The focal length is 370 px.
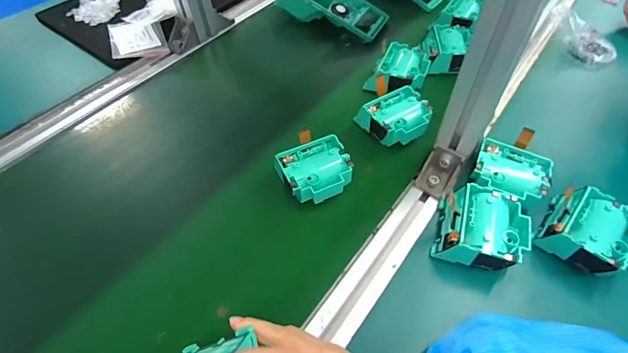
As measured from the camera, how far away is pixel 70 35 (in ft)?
1.975

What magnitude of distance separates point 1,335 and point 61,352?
139 millimetres

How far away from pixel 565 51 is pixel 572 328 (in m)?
0.467

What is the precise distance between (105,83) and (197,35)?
154mm

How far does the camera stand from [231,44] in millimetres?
631

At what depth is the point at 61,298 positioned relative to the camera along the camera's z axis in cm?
49.0

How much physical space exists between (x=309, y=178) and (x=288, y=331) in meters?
0.160

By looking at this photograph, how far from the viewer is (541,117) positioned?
0.615m

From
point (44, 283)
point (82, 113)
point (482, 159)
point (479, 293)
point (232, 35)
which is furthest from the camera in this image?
point (232, 35)

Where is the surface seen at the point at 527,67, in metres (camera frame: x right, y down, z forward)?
(0.328, -0.168, 0.550)

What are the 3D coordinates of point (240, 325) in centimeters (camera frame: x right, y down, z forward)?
(-5.4, 11.1, 28.4)

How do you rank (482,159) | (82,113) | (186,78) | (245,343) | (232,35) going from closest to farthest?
(245,343), (482,159), (82,113), (186,78), (232,35)

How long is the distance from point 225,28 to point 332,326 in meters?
0.518

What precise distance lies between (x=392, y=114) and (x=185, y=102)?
30.7cm

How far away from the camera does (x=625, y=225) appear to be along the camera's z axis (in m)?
0.348

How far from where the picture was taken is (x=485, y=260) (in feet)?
1.098

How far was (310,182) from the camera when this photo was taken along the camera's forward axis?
15.46 inches

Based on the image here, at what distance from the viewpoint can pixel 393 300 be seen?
13.93 inches

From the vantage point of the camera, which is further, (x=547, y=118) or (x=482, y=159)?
(x=547, y=118)

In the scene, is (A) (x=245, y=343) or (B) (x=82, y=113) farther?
(B) (x=82, y=113)

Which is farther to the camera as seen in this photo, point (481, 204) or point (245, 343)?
point (481, 204)

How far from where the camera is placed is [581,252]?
13.19 inches

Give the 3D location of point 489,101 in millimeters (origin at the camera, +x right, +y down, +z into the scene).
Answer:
(166, -70, 340)
